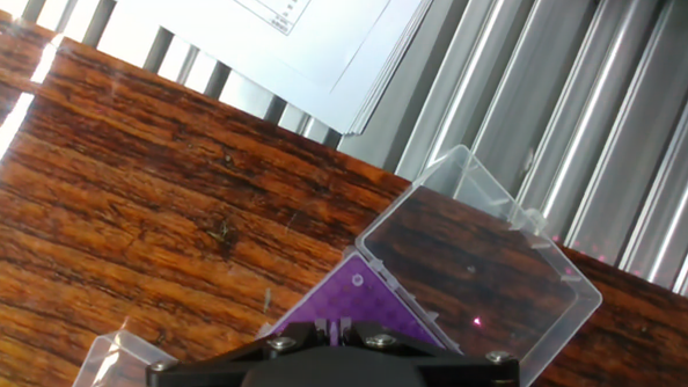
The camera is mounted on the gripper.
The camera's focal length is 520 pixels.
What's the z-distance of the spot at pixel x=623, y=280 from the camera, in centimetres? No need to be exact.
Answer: ~33 cm
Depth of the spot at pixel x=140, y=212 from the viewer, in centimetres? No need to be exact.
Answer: ~32 cm
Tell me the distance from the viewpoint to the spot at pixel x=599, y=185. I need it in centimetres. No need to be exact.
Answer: ~33 cm
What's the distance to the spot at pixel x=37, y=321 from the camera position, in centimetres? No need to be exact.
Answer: ~32 cm
